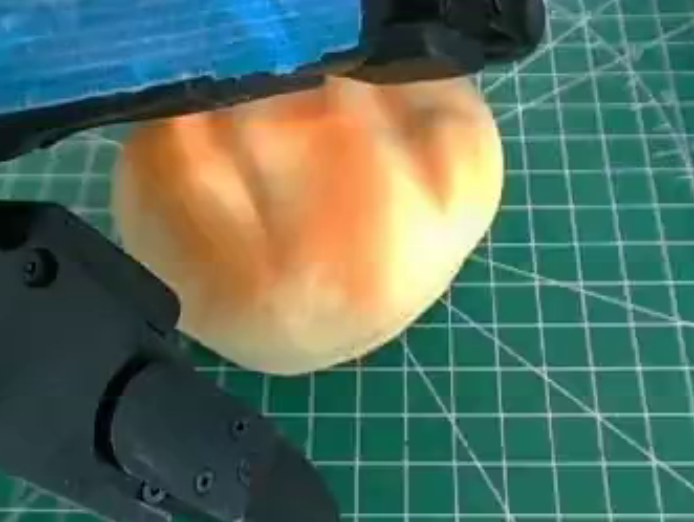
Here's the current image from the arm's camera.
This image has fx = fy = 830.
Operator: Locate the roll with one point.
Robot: [313, 214]
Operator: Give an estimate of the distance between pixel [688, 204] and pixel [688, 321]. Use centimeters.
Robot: About 2.9 cm.
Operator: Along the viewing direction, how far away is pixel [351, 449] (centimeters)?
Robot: I'd estimate 16.7 cm.
